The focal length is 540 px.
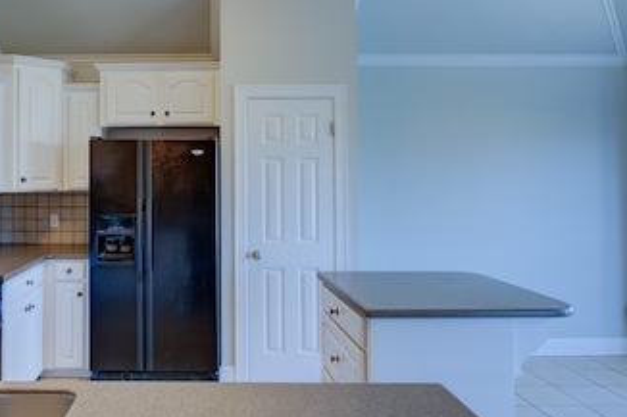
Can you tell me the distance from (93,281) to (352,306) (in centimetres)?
199

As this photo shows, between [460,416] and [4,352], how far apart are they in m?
2.57

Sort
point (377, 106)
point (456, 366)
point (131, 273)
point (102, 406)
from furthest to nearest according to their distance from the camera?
point (377, 106) → point (131, 273) → point (456, 366) → point (102, 406)

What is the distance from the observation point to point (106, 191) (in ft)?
11.5

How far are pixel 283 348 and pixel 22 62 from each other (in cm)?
280

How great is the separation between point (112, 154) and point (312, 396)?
8.50 ft

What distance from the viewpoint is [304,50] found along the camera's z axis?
12.6 ft

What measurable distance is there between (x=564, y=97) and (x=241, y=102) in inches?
116

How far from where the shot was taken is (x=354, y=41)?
392 centimetres

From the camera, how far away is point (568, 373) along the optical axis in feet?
15.9

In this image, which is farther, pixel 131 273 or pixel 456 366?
pixel 131 273

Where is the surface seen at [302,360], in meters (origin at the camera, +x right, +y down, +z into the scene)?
(-0.12, 1.05, 3.96)

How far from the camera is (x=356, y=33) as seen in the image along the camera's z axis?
170 inches

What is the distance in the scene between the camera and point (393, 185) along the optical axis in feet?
16.1

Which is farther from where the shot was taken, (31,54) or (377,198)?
(377,198)

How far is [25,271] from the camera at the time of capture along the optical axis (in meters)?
3.20

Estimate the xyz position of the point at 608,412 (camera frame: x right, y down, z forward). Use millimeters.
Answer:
(1820, 1285, 4134)

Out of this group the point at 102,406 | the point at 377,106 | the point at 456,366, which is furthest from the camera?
the point at 377,106

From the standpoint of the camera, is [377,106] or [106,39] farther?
[377,106]

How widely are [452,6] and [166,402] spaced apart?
12.9 ft

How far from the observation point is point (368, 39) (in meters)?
4.60

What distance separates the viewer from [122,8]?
3.85 metres

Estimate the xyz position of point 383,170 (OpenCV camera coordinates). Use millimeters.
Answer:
(550, -354, 4886)
